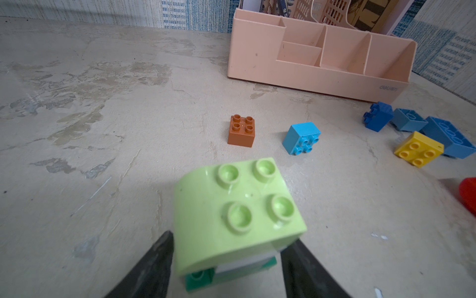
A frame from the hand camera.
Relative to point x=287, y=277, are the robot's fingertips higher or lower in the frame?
higher
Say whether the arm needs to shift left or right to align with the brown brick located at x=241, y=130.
right
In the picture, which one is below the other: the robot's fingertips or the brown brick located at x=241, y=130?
the robot's fingertips
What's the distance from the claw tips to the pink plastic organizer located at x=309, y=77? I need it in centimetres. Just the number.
28.3
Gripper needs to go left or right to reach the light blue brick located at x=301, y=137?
right
